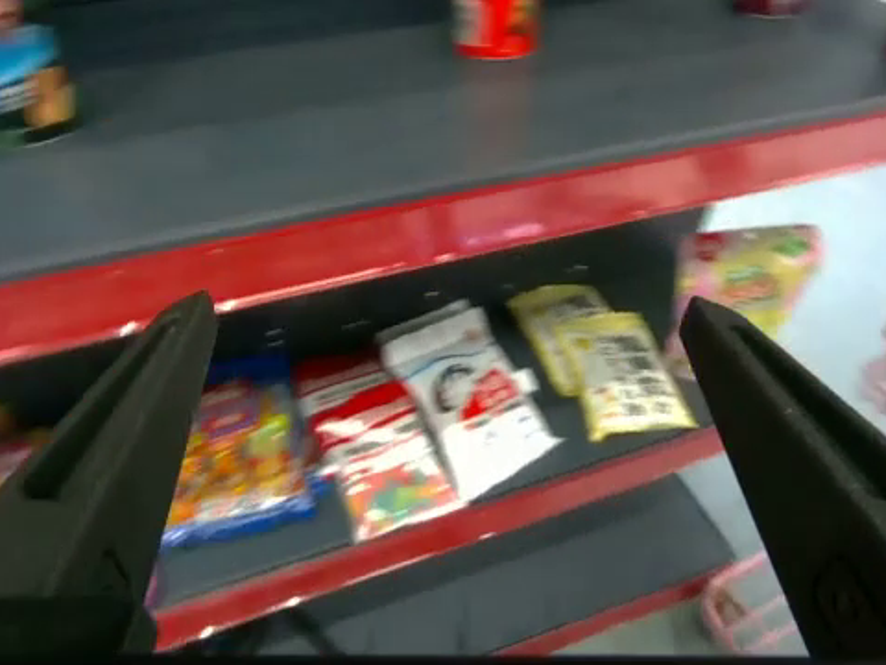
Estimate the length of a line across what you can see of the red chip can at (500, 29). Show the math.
Physical size ≈ 6.8 cm
Endpoints: (454, 29), (536, 29)
Size in the image = 536 − 454 = 82 px
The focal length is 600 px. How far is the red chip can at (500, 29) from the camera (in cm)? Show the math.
Depth = focal length × physical size ÷ size in the image = 600 × 6.8 ÷ 82 = 49.8 cm
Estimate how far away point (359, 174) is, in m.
0.379
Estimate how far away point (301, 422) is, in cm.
72.0
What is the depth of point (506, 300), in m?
0.887
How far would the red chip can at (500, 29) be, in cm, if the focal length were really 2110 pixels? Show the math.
Depth = focal length × physical size ÷ size in the image = 2110 × 6.8 ÷ 82 = 175.0 cm
